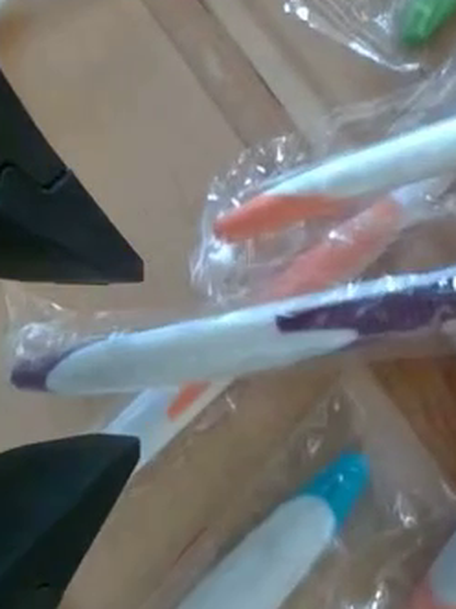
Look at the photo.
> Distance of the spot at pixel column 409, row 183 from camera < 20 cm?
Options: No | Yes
Yes
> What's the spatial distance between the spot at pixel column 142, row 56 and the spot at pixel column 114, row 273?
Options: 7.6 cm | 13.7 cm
7.6 cm
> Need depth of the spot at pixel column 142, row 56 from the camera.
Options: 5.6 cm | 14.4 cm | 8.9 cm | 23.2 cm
14.4 cm
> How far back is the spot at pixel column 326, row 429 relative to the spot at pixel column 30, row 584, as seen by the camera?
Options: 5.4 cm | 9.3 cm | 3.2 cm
5.4 cm
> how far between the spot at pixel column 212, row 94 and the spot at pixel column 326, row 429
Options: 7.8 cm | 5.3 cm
7.8 cm
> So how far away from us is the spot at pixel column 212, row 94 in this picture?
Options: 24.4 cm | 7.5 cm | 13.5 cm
13.5 cm
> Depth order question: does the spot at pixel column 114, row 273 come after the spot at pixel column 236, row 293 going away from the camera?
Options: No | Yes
No
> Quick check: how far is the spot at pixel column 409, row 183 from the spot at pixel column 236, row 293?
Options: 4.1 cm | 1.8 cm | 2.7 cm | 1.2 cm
4.1 cm
